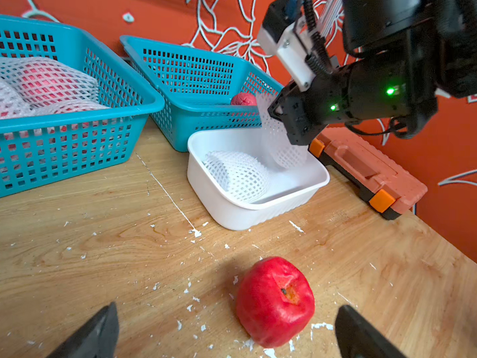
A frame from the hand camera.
The lateral offset of the bare red apple at pixel 275,300 from the gripper fingertips is 0.042 m to the right.
